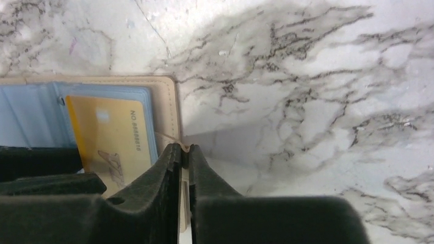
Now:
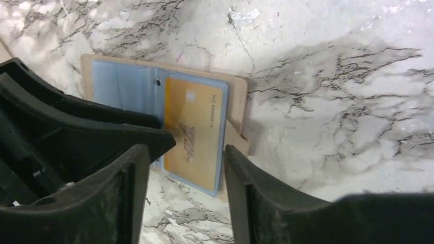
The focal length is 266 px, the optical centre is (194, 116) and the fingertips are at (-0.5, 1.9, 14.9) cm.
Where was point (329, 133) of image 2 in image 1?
[272, 127]
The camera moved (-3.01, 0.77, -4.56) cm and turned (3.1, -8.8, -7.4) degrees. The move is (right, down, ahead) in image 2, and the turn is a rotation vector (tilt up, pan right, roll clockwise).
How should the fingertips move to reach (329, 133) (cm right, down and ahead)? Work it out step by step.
In image 1: (272, 127)
Lens distortion: small
Corrected for the turn = (272, 127) rotated by (-3.1, 8.8, 7.4) degrees = (316, 156)
Disparity in y = 156 - 133 = 23 px
Pixels from centre = 156 - 116 = 40 px
Depth = (focal length * move down - pixels from centre * move ahead) / disparity = (266 * 0.77 - 40 * (-4.56)) / 23 = (204.82 - (-182.4)) / 23 = 387.22 / 23 = 16.8 cm
Right of the camera = (x - centre x) * depth / focal length = (329 - 194) * 16.8 / 266 = 8.5 cm
Down from the camera = (y - centre y) * depth / focal length = (133 - 116) * 16.8 / 266 = 1.1 cm
Offset = (right, down, depth) - fingertips = (8.5, 1.1, 16.8) - (-0.5, 1.9, 14.9) = (9.0, -0.8, 1.9) cm
If I closed now, would that point be between the fingertips? no
